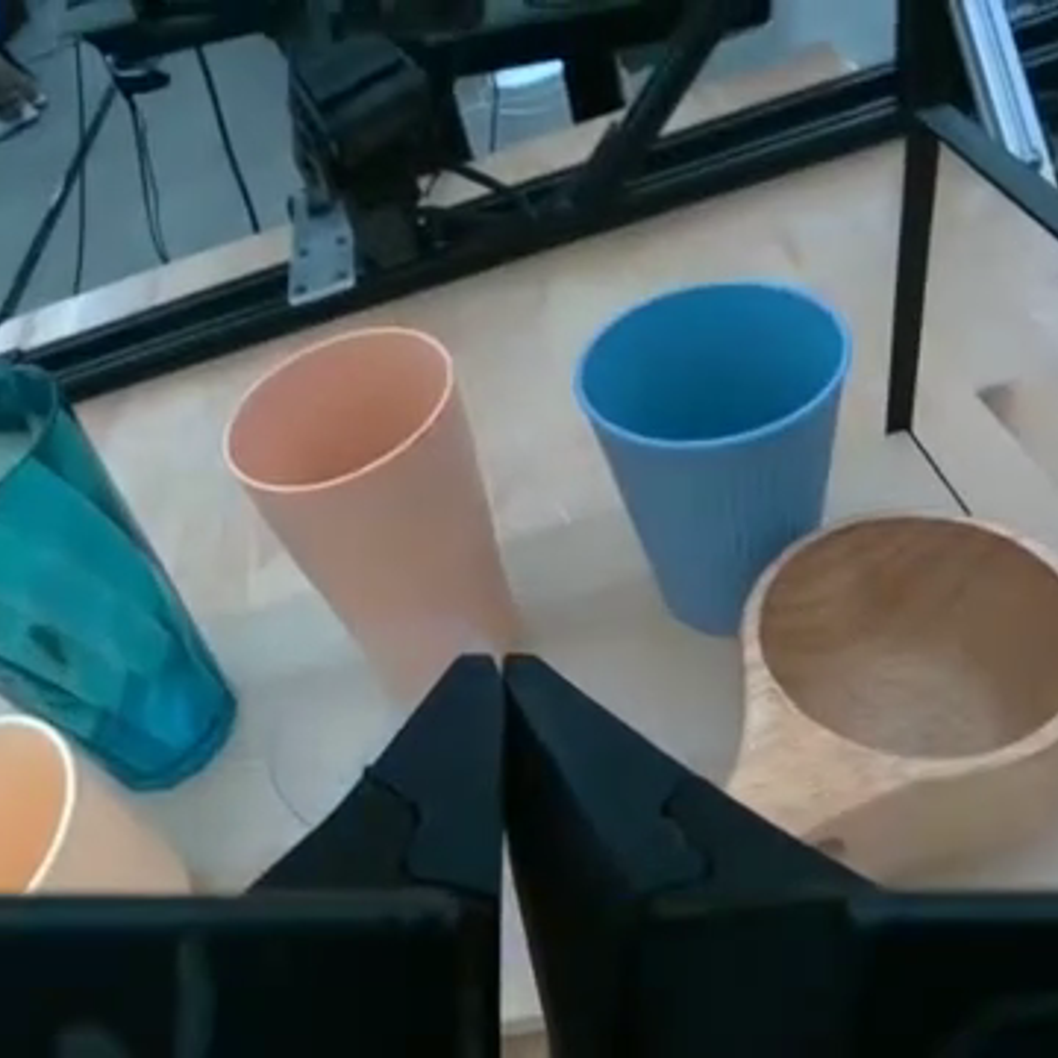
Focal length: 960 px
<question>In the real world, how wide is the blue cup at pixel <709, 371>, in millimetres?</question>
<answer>67 millimetres</answer>
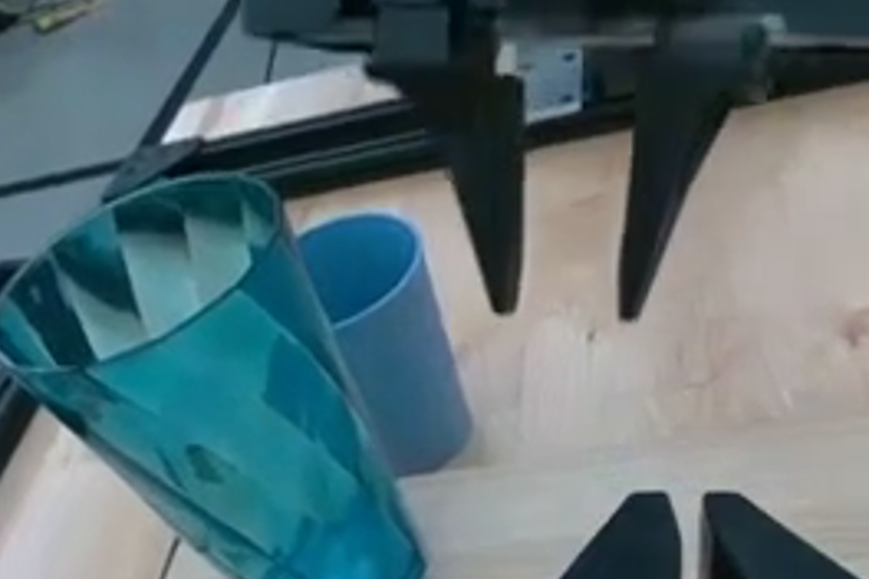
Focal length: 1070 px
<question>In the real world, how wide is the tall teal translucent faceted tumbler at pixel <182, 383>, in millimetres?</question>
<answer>73 millimetres</answer>
